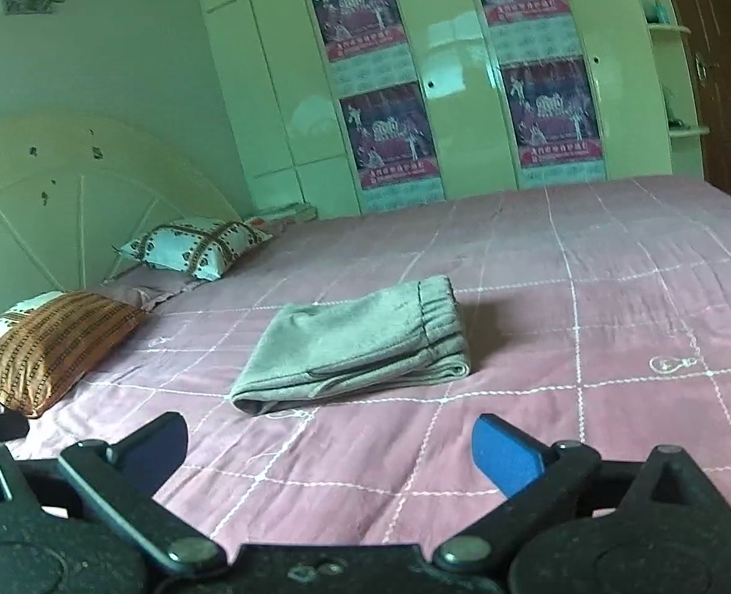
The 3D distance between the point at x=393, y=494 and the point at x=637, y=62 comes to 7.1ft.
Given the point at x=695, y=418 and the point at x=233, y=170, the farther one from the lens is the point at x=233, y=170.
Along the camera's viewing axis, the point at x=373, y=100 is 6.9ft out.
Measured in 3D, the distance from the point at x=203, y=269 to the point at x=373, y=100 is 4.3ft.
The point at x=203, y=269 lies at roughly 4.3ft from the camera.
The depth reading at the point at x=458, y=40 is 6.2ft.
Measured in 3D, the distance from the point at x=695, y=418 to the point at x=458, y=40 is 6.6ft.
